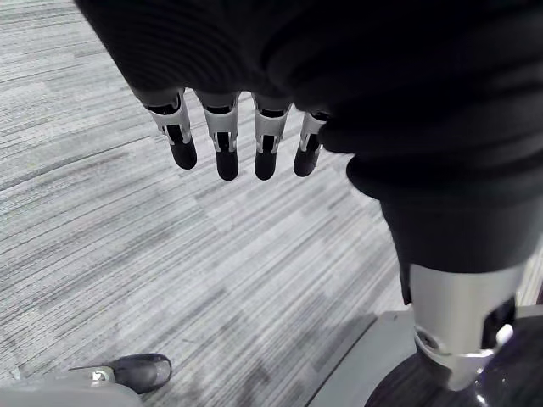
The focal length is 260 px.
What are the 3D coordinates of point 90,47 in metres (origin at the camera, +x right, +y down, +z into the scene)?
(-0.479, -0.419, 0.654)

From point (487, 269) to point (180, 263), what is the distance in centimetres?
57.1

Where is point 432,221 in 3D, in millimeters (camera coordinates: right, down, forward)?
(37, 3, 61)

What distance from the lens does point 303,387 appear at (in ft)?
1.860

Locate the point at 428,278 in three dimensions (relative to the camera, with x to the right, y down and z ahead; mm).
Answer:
(45, 20, 77)

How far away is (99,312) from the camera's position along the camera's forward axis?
48.3 cm

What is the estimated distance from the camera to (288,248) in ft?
2.195

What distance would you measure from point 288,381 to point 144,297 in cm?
35.4

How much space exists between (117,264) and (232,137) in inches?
19.51

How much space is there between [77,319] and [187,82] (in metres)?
0.564

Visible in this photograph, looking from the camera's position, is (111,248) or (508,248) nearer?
(508,248)

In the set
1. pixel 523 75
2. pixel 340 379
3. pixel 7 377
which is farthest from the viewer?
pixel 340 379

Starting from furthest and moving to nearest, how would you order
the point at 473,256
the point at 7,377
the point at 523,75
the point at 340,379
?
the point at 340,379
the point at 7,377
the point at 473,256
the point at 523,75

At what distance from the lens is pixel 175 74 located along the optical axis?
81mm

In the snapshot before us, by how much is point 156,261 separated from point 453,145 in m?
0.588

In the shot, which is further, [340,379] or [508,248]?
[340,379]

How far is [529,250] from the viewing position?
0.063 metres

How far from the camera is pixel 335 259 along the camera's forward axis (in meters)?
0.710

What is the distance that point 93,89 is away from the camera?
24.44 inches

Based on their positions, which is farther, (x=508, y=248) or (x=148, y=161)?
(x=148, y=161)

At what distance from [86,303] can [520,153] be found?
62.0 centimetres

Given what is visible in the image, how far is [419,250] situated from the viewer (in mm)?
71

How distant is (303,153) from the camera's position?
6.28 inches
